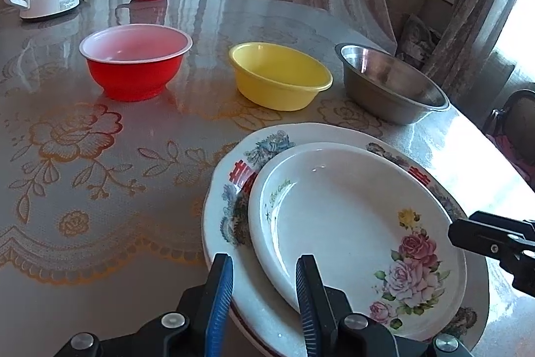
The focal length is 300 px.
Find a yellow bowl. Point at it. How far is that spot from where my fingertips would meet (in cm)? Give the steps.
Where the fingertips would meet: at (263, 261), depth: about 13.1 cm
Yellow bowl: at (265, 84), depth: about 27.6 cm
Forward = object depth - fingertip depth = 27.6 - 13.1 = 14.5 cm
Right of the fingertips: about 0.1 cm
Down from the fingertips: about -12.7 cm
Distance = sqrt(forward^2 + right^2 + down^2) = sqrt(14.5^2 + 0.1^2 + (-12.7)^2) = 19.3 cm
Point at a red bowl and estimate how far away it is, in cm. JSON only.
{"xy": [119, 64], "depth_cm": 22.3}
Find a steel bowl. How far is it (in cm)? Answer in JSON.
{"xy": [393, 77], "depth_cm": 39.8}
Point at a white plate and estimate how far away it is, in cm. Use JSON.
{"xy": [338, 204], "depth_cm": 20.4}
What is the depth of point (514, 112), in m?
1.478
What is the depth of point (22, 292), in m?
0.125
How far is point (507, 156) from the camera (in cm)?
143.3
